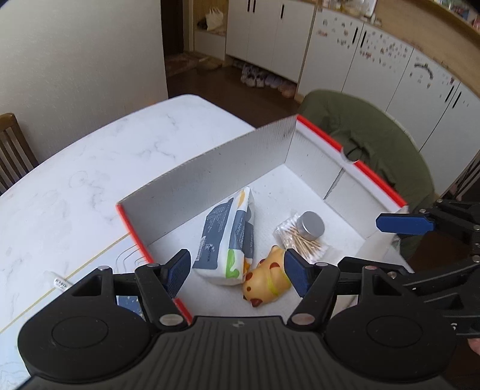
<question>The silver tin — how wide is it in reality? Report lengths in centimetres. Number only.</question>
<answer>3.9</answer>
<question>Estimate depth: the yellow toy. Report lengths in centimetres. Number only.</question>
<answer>23.4</answer>
